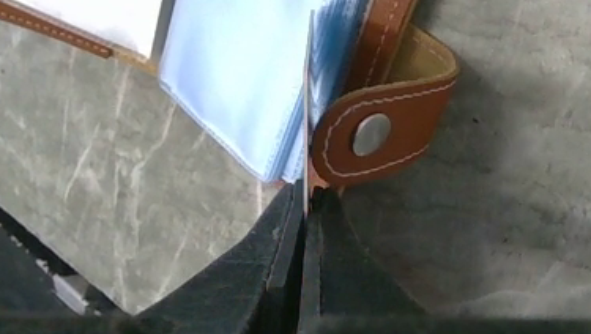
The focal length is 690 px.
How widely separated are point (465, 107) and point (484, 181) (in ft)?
0.057

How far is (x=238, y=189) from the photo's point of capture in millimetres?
220

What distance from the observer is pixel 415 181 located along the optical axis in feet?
0.555

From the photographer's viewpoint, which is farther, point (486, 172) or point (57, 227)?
point (57, 227)

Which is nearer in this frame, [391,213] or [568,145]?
[568,145]

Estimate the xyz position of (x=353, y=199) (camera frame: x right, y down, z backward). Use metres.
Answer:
(0.016, 0.009, -0.185)

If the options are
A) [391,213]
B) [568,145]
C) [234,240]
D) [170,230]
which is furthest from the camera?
[170,230]

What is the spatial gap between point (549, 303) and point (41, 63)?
0.776 feet

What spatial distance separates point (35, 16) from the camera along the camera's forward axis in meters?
0.224

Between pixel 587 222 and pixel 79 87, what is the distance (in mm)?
209

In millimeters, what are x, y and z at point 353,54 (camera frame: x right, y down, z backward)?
(14, -26, -158)

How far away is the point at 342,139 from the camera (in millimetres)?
136

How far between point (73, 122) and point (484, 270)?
0.636 ft

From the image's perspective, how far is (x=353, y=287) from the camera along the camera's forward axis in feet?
0.293

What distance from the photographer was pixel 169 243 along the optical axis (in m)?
0.255

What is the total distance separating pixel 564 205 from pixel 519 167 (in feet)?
0.041

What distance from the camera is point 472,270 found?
0.534 feet

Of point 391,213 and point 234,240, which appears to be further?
point 234,240

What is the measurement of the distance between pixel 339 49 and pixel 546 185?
0.180 ft

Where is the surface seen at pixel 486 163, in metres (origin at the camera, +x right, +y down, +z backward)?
(0.044, -0.001, -0.154)

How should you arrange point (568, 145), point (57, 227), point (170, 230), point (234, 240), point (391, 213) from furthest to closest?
point (57, 227)
point (170, 230)
point (234, 240)
point (391, 213)
point (568, 145)

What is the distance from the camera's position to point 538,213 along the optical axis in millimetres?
147

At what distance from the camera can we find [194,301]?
0.086m
